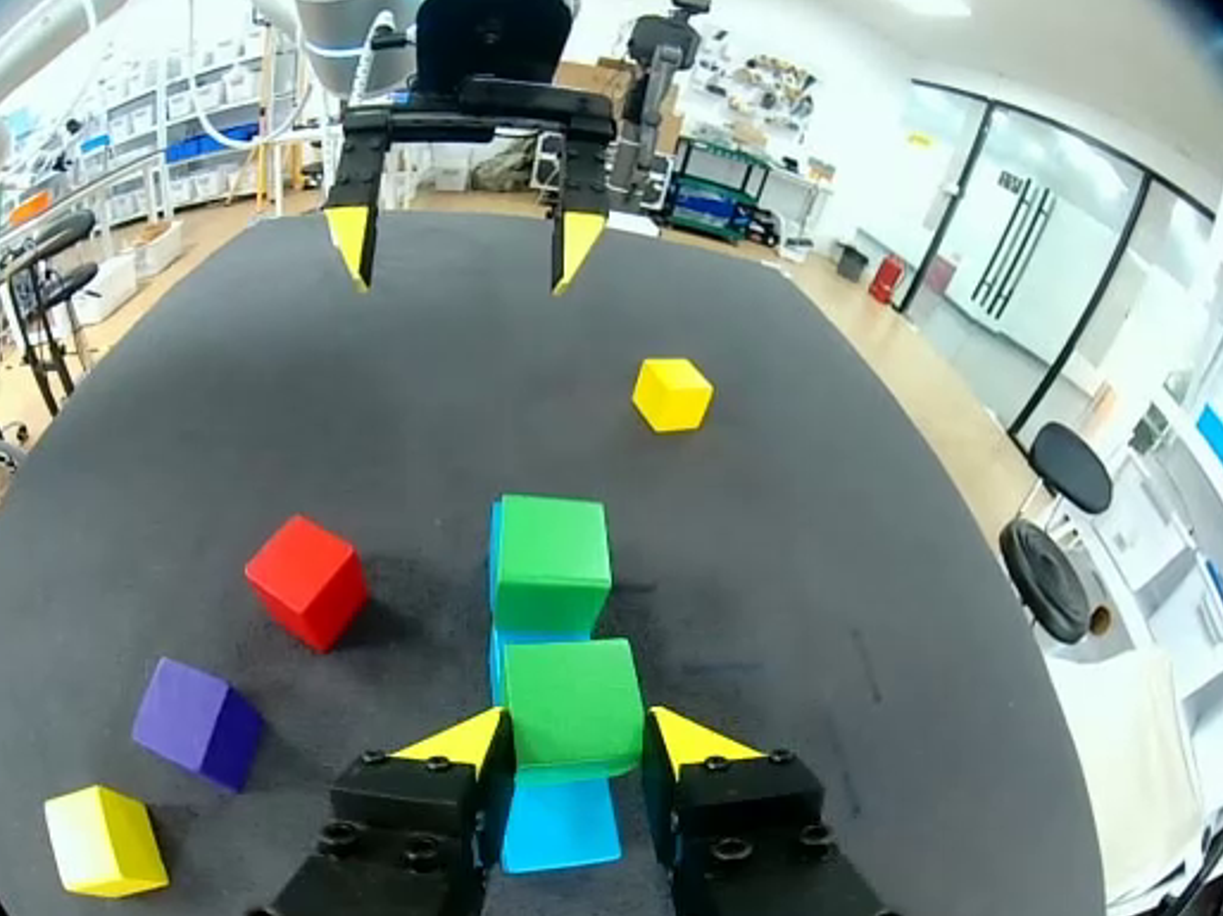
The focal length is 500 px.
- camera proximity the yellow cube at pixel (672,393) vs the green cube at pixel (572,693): the green cube
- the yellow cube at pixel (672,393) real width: 0.044 meters
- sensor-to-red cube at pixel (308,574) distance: 0.144 meters
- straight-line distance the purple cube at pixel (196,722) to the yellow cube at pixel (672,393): 0.253 meters
